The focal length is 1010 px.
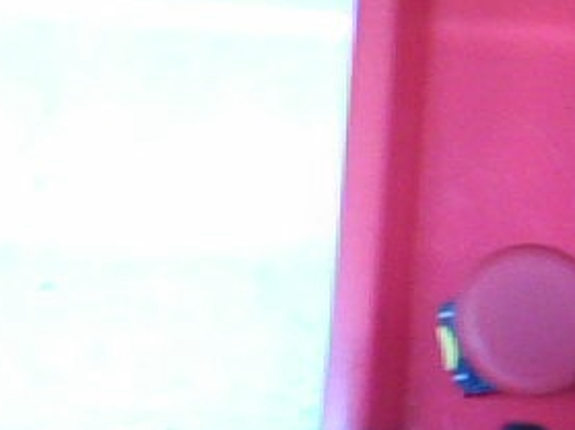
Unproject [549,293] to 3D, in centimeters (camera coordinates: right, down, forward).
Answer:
(6.4, 1.9, 24.2)

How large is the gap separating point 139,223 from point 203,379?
2.19 inches

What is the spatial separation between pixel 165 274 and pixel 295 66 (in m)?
0.082

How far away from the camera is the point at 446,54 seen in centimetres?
33.6

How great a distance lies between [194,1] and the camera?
0.356m

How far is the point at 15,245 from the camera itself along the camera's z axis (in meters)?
0.344

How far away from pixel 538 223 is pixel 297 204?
0.260 ft

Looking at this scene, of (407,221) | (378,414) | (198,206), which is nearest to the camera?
(378,414)

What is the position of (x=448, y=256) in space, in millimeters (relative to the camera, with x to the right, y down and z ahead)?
(51, 13, 323)

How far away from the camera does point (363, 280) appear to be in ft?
0.969

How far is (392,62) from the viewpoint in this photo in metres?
0.310

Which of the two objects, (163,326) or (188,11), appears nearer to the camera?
(163,326)

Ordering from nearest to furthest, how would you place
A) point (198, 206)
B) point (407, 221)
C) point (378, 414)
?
point (378, 414) → point (407, 221) → point (198, 206)

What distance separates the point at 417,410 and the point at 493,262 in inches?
3.30

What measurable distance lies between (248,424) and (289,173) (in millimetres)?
83

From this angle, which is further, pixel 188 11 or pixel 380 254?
pixel 188 11

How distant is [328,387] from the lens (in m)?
0.290

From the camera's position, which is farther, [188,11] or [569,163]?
[188,11]

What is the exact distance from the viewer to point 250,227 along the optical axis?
0.336 meters

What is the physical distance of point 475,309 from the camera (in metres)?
0.244

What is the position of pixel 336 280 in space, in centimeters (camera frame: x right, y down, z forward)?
(1.4, 1.9, 29.7)

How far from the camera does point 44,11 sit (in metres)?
0.361

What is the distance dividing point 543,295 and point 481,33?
0.408 feet
